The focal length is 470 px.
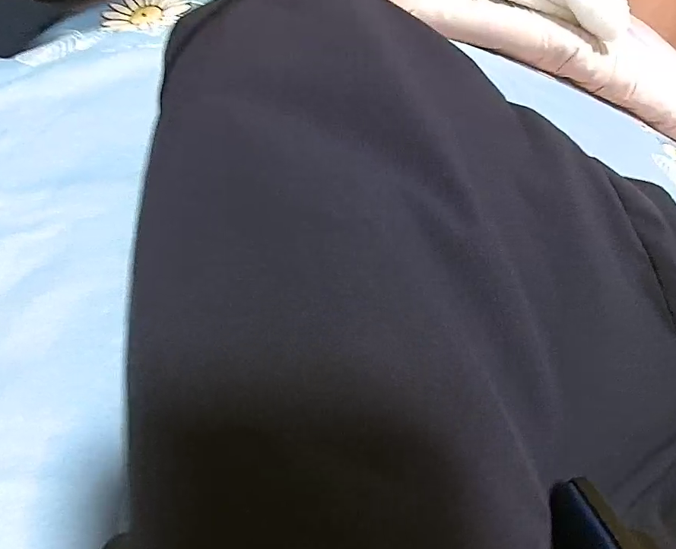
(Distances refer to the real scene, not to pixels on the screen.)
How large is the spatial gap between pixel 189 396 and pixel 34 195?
0.565 ft

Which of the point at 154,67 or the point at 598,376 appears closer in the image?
the point at 598,376

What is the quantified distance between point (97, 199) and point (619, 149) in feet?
1.480

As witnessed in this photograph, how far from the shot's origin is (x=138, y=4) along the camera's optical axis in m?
0.363

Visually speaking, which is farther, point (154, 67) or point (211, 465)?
point (154, 67)

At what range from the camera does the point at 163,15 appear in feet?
1.189

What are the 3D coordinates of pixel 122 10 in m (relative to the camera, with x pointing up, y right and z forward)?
(0.257, -0.201, 0.355)

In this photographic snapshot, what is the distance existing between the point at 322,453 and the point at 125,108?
25.2 cm

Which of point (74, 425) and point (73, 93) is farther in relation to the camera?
point (73, 93)

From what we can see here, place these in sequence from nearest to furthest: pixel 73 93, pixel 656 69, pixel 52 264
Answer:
pixel 52 264, pixel 73 93, pixel 656 69

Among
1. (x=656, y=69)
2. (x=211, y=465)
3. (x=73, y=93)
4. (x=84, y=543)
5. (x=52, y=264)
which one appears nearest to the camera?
(x=211, y=465)

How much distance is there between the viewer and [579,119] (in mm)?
418

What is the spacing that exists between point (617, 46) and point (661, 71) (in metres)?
0.096

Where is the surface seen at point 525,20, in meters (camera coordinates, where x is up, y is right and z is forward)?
(0.298, 0.198, 0.444)

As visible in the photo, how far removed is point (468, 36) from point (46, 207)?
17.55 inches

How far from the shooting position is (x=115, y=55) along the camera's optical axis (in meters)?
0.296

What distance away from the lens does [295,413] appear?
7.5 centimetres

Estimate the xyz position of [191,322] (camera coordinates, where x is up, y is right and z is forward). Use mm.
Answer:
(-8, -27, 83)

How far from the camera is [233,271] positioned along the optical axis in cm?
8.7

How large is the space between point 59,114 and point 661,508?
0.341 m

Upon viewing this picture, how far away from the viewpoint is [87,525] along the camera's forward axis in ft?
0.342

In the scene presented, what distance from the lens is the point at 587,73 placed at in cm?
48.2

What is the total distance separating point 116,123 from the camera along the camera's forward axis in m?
0.235
